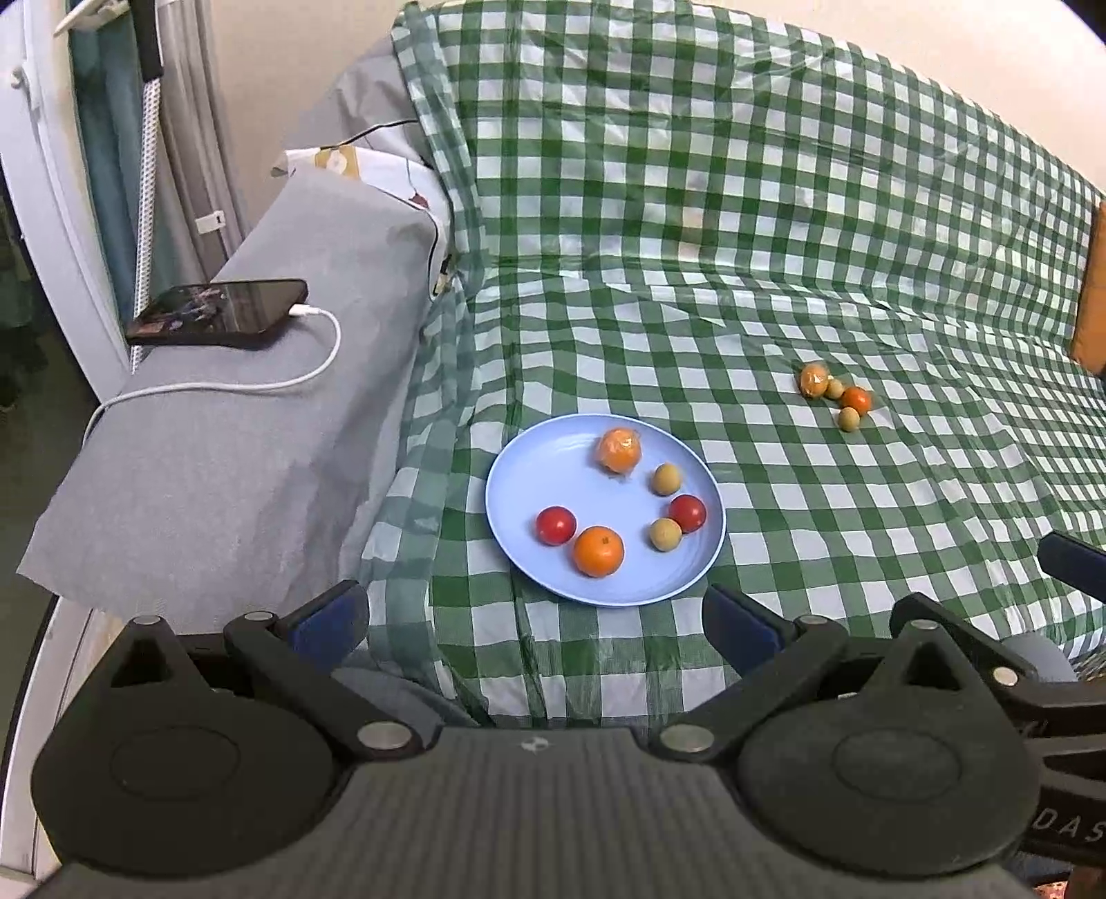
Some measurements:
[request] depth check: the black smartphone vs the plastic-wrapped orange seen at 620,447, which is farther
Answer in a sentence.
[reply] The plastic-wrapped orange sits farther back.
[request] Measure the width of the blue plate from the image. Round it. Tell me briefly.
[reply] Just about 8 inches.
